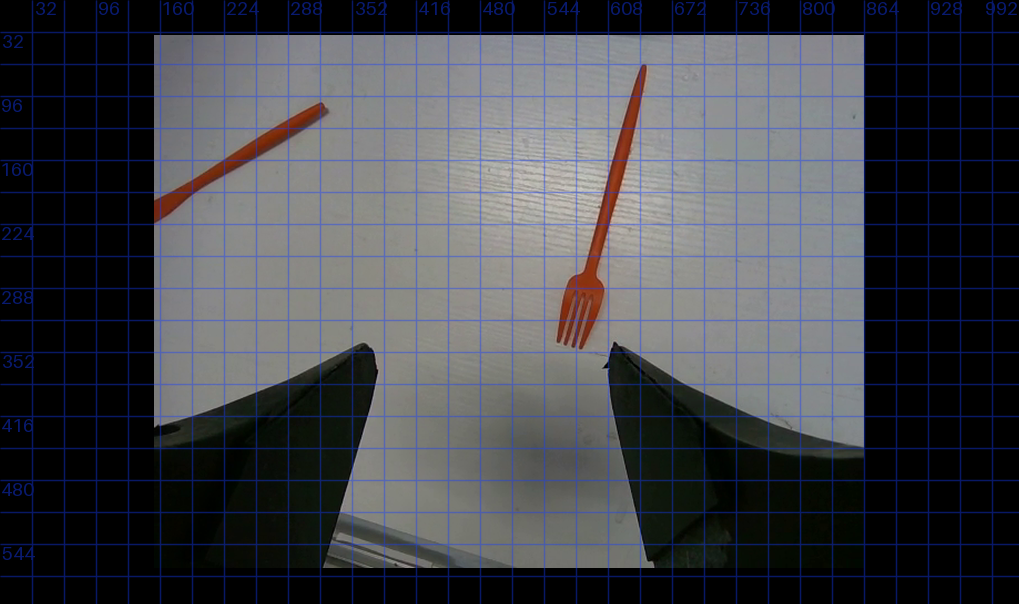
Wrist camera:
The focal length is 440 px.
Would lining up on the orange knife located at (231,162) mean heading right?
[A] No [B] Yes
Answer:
[A] No
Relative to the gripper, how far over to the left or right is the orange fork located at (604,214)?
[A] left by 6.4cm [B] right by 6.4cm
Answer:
[B] right by 6.4cm
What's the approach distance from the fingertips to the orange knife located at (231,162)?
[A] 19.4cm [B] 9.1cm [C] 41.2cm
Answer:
[A] 19.4cm
